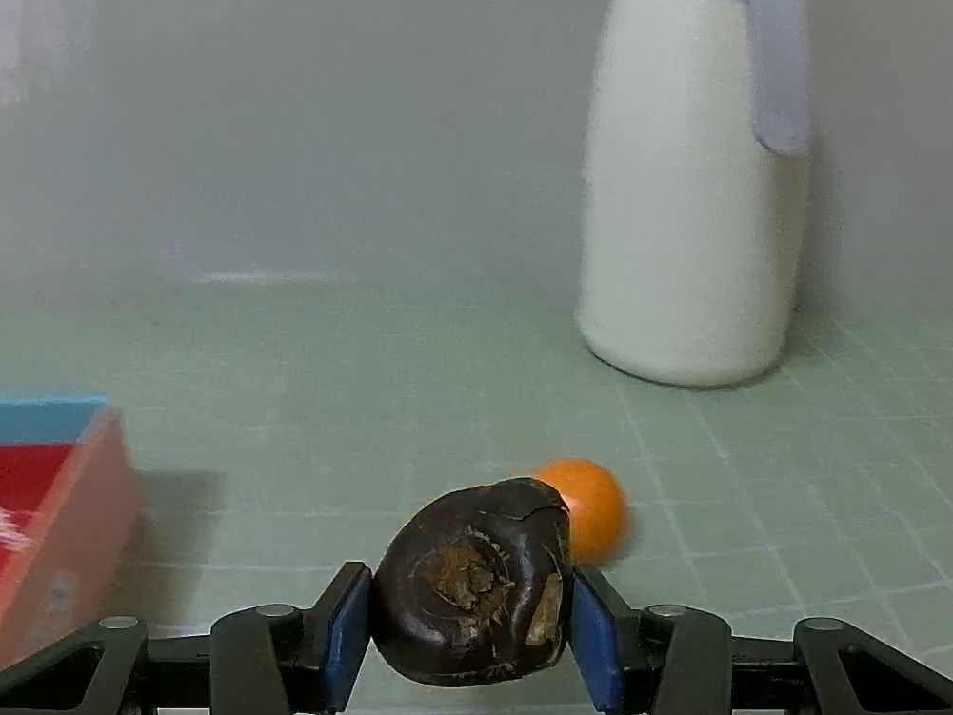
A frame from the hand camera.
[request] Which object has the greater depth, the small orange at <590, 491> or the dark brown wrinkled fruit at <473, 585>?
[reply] the small orange
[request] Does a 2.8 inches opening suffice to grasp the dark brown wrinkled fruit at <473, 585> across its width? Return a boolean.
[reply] true
